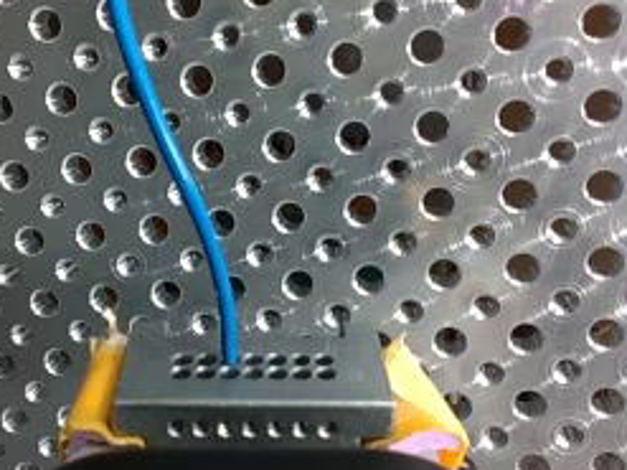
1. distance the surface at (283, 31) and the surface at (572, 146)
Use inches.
3.1
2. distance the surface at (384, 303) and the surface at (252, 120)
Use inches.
2.5
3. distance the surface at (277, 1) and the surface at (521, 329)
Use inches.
4.4
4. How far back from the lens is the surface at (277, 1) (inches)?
7.8
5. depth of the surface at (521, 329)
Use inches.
8.6
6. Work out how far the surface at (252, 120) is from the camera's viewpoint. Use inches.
8.1
